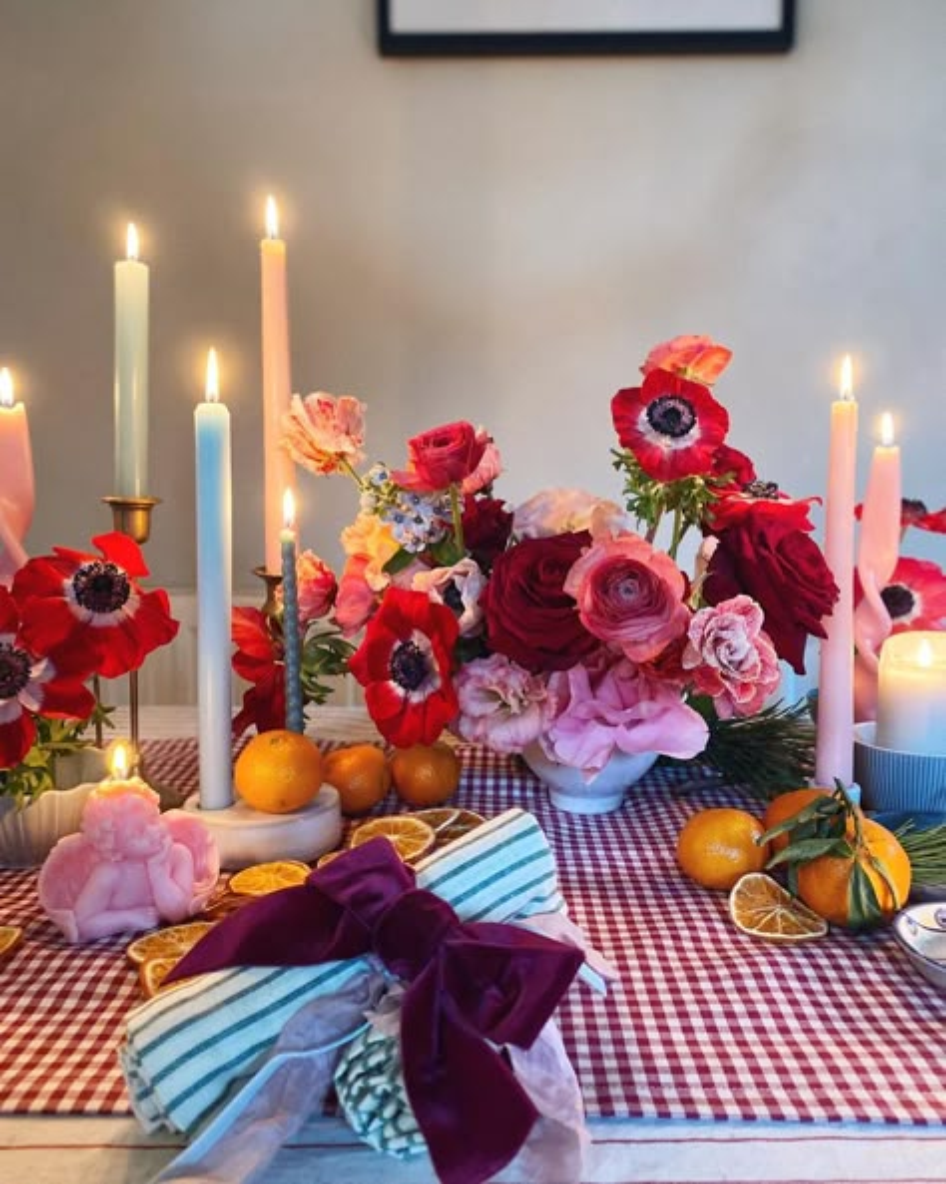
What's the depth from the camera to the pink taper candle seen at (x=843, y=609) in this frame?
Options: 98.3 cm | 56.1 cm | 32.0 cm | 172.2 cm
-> 98.3 cm
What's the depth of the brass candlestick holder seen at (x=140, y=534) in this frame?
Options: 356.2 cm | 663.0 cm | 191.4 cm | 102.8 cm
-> 102.8 cm
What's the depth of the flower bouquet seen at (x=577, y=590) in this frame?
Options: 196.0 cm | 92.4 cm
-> 92.4 cm
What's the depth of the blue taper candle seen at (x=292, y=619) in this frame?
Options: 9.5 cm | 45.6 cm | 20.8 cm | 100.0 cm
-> 100.0 cm
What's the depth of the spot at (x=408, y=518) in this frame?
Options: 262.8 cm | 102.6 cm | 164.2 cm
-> 102.6 cm
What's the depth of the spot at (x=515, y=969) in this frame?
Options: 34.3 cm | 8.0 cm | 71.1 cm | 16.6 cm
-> 71.1 cm
